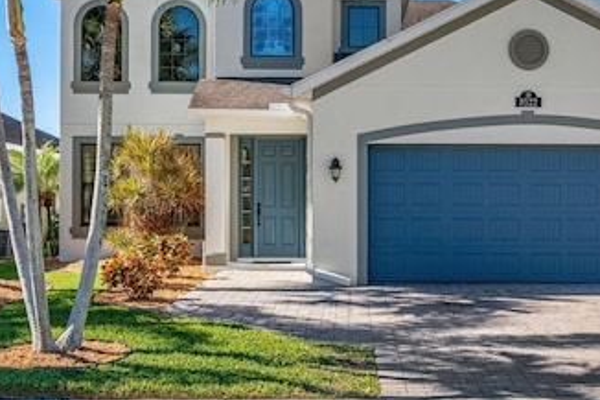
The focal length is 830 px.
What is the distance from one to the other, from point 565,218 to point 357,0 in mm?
6969

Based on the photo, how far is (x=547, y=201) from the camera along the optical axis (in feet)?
45.9

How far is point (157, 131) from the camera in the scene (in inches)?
718

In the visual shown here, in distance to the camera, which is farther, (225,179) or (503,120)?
(225,179)

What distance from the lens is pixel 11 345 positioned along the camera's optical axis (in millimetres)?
9486

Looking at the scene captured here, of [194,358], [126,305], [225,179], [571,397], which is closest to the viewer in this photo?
[571,397]

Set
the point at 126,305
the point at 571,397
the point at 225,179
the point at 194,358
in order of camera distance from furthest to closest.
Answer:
the point at 225,179
the point at 126,305
the point at 194,358
the point at 571,397

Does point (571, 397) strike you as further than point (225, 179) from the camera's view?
No

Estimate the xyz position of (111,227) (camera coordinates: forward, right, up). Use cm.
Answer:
(1862, -410, -58)

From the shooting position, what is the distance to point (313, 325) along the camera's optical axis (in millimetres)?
10872

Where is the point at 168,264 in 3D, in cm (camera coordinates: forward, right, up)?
(1494, -229, -111)

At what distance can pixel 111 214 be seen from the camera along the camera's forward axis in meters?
18.5

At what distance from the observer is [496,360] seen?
8867 mm

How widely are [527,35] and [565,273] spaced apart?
4.11m

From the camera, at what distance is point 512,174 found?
14.0m

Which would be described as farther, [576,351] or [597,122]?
[597,122]

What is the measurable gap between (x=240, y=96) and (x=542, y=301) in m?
7.07

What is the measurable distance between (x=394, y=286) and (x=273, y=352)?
5.30m

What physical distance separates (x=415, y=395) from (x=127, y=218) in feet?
32.9

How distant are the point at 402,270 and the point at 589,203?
3.42 meters

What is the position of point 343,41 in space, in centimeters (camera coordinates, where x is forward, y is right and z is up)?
(1795, 95, 347)

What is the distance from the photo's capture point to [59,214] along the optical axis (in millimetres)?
18813

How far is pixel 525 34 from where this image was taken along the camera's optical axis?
44.6 ft
